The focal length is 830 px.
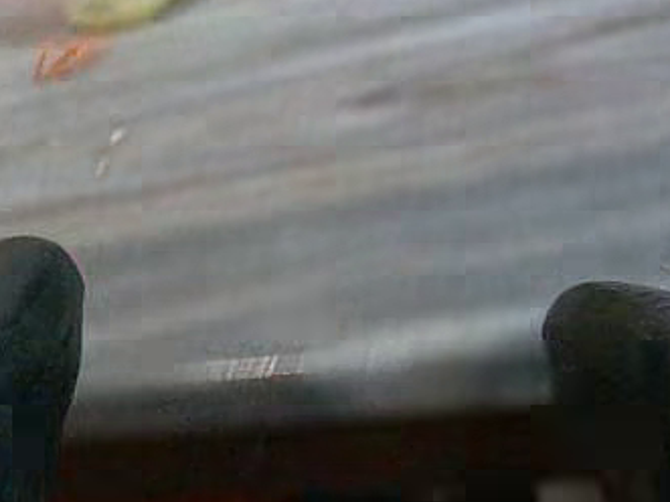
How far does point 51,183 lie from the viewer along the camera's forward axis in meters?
0.25

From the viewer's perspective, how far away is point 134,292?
19.7 centimetres

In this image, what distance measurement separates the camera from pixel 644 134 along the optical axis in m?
0.22

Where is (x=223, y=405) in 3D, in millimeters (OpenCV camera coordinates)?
(-24, 33, 174)

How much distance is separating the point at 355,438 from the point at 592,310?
3.59 inches

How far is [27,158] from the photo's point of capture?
0.884 ft

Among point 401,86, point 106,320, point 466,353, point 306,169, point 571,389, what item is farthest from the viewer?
point 401,86

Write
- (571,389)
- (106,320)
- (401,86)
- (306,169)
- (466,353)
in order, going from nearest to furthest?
(571,389), (466,353), (106,320), (306,169), (401,86)

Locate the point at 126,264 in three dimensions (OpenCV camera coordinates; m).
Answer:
(-0.054, 0.003, 0.208)

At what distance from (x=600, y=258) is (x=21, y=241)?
0.418 feet

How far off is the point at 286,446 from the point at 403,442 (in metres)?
0.03

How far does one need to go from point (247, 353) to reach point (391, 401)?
0.104ft

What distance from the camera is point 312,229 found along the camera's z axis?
0.21m

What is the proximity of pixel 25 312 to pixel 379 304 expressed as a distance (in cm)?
10.9

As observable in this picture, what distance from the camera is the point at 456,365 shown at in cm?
16.7

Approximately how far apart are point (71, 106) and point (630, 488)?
263 millimetres

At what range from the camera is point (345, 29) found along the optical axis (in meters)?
0.32

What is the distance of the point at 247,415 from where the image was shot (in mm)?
176

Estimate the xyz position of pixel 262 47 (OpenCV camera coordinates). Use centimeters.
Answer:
(-2.9, -7.9, 31.7)

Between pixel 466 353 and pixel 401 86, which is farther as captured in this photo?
pixel 401 86

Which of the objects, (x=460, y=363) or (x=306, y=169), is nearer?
(x=460, y=363)

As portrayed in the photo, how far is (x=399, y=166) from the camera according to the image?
22.5cm

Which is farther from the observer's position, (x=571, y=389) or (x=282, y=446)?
(x=282, y=446)
